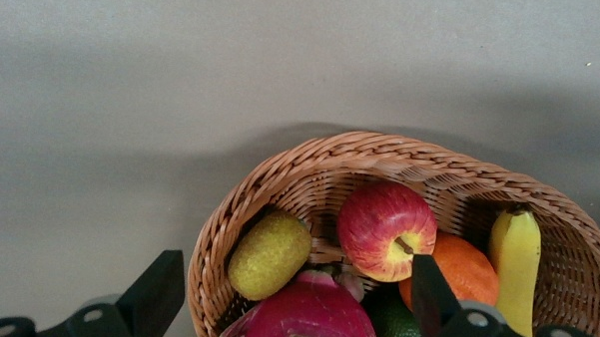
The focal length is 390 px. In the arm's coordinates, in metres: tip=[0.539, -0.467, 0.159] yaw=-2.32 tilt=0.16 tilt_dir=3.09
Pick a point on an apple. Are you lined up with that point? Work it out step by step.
Apple: pixel (386, 230)
Going straight down, the gripper lands at: (291, 182)
Gap right in the picture: about 0.063 m
Gap up in the picture: about -0.028 m
Picture right, in the arm's axes = (cos(yaw), sin(yaw)) = (cos(-2.32), sin(-2.32)) = (-0.681, -0.732)
Picture up, in the arm's axes = (-sin(yaw), cos(yaw)) = (0.732, -0.681)
Move = gap right * picture right + gap up * picture up = 0.063 * (-0.681, -0.732) + (-0.028) * (0.732, -0.681) = (-0.063, -0.027) m
Target = tip + move = (0.539, -0.467) + (-0.063, -0.027) = (0.476, -0.494) m
Distance to move = sqrt((-0.063)^2 + (-0.027)^2) = 0.069 m
Lined up (within 0.02 m)? 0.069 >= 0.02, so no
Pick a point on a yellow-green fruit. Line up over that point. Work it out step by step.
Yellow-green fruit: pixel (268, 254)
Going straight down, the gripper lands at: (291, 182)
Gap right in the picture: about -0.018 m
Gap up in the picture: about -0.044 m
Picture right, in the arm's axes = (cos(yaw), sin(yaw)) = (cos(-2.32), sin(-2.32)) = (-0.681, -0.732)
Picture up, in the arm's axes = (-sin(yaw), cos(yaw)) = (0.732, -0.681)
Move = gap right * picture right + gap up * picture up = -0.018 * (-0.681, -0.732) + (-0.044) * (0.732, -0.681) = (-0.020, 0.043) m
Target = tip + move = (0.539, -0.467) + (-0.020, 0.043) = (0.519, -0.424) m
Distance to move = sqrt((-0.020)^2 + 0.043^2) = 0.047 m
Lined up to begin with (within 0.02 m)? 0.047 >= 0.02, so no
